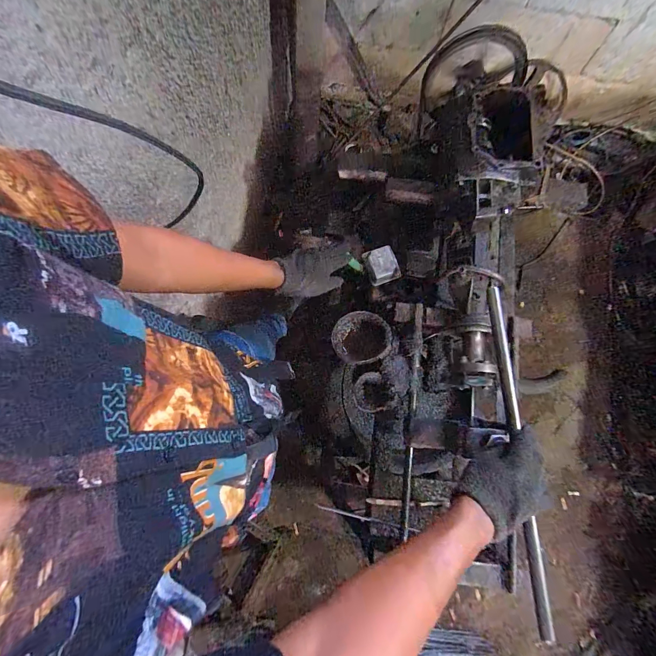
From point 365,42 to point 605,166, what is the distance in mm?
1207

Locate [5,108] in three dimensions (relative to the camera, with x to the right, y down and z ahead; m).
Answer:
(-0.435, -0.295, 0.446)

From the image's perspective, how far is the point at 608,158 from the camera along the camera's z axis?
149.9cm

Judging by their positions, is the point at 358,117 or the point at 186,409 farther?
the point at 358,117

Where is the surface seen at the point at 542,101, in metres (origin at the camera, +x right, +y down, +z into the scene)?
(0.893, -0.943, 1.381)

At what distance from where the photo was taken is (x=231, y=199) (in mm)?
1152

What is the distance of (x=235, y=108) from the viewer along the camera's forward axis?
3.349 ft

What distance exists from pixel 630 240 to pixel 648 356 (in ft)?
1.729

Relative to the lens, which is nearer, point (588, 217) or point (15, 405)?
point (15, 405)

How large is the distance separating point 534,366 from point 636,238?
0.775 meters

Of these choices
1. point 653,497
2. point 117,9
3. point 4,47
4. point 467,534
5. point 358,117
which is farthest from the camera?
point 358,117

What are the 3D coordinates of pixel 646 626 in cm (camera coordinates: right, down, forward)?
(110.2, 103.3, 114.8)

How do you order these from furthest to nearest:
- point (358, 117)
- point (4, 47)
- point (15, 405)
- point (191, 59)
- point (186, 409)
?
point (358, 117) → point (191, 59) → point (4, 47) → point (186, 409) → point (15, 405)

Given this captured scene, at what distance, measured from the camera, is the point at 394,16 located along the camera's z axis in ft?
4.031

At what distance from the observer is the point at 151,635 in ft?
0.739

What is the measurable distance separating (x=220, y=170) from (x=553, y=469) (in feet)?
5.453

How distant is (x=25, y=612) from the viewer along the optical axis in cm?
15.0

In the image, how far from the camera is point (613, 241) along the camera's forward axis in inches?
59.01

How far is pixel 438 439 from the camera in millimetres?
631

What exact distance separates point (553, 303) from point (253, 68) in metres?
1.495

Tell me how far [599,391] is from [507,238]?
3.302 ft

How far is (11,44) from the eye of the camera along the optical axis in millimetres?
426

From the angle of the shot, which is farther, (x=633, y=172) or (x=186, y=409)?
(x=633, y=172)
